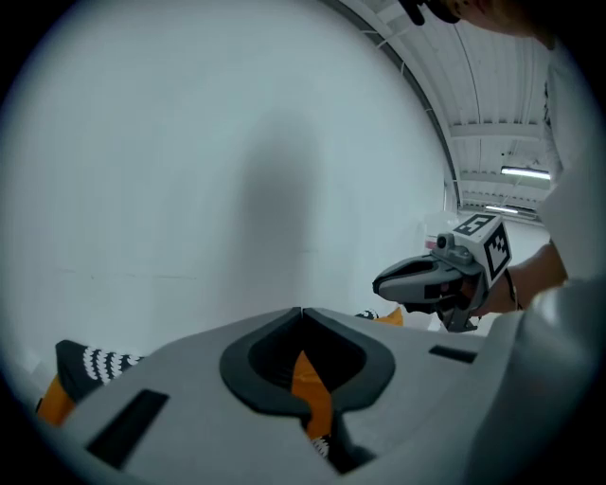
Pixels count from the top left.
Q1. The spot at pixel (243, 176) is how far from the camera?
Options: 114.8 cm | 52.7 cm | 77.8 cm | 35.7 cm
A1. 35.7 cm

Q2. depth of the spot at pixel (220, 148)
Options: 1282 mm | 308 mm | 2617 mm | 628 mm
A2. 308 mm

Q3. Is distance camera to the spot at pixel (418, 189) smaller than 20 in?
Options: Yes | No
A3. No

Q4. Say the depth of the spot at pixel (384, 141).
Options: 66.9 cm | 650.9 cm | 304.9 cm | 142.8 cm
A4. 66.9 cm

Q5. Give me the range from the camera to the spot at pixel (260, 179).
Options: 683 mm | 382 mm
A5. 382 mm

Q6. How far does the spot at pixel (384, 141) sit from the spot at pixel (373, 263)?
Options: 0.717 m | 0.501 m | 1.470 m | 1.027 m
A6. 0.717 m

